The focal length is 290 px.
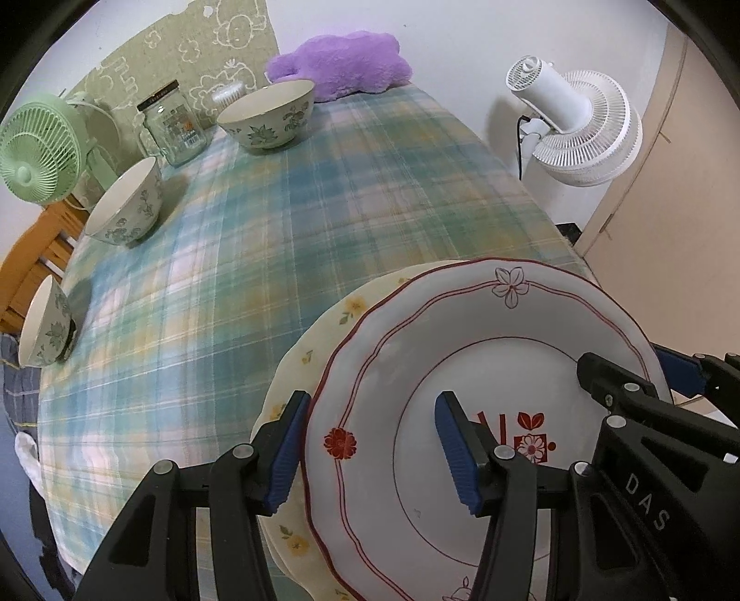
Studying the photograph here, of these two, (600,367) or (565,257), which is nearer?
(600,367)

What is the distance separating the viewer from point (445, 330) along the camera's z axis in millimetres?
127

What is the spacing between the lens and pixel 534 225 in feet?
0.675

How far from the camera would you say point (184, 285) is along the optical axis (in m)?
0.214

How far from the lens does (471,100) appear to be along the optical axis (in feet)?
1.508

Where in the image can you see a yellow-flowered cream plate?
(324, 324)

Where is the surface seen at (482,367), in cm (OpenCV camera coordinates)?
(5.3, 2.2, 12.9)

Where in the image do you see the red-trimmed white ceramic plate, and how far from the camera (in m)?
[467,342], 0.132 m

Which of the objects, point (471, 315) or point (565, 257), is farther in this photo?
point (565, 257)

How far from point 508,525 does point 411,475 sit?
0.230ft

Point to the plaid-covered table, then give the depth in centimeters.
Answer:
(278, 222), 23.0 centimeters

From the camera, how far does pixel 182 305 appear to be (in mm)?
205

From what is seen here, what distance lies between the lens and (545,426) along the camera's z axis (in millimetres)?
115

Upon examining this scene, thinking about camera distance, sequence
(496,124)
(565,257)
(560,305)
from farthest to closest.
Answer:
(496,124) > (565,257) > (560,305)

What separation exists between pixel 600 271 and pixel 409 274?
4.071 ft

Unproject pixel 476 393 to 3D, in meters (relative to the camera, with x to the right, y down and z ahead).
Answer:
(0.049, 0.033, 0.126)

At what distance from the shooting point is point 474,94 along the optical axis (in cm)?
44.4

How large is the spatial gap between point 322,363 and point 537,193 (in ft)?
3.286

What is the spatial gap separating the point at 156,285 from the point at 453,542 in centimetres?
31.1

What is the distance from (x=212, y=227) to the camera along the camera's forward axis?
0.789 ft
